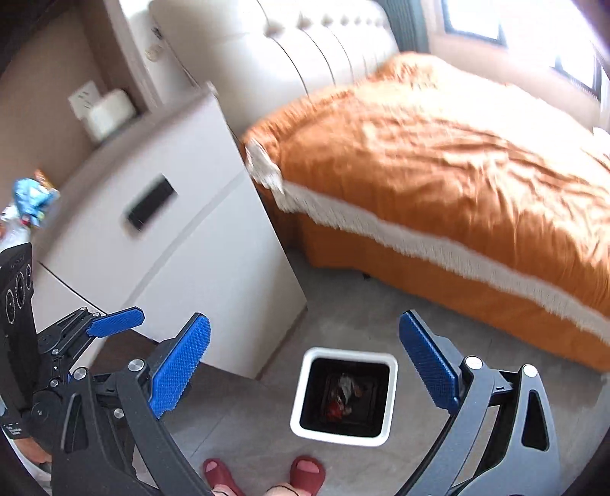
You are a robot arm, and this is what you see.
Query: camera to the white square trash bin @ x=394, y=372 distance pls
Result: 42.8 centimeters
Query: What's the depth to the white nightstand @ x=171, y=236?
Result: 30.7 centimeters
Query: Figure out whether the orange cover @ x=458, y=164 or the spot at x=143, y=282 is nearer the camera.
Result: The spot at x=143, y=282
